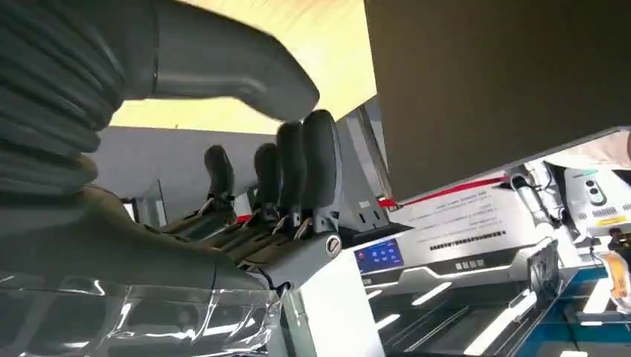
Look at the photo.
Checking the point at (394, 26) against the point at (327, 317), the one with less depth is the point at (394, 26).
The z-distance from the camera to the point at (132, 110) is 17.8 inches.
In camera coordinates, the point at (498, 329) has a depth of 141.4 inches.
